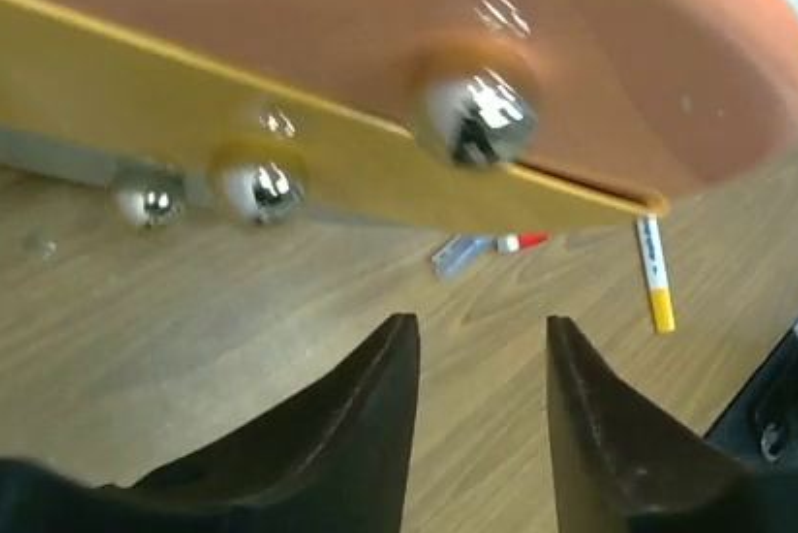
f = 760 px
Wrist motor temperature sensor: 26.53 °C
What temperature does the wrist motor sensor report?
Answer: The wrist motor sensor reports 26.53 °C.
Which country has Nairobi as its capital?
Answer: Kenya
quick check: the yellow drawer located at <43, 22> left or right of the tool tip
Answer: Left, no doubt.
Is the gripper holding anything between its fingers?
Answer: No, the gripper's fingers are open with nothing between them.
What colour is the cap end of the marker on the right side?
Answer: Yellow
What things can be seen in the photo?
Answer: Shiny round knobs, drawer-like panels, markers, gripper fingers, a wooden surface
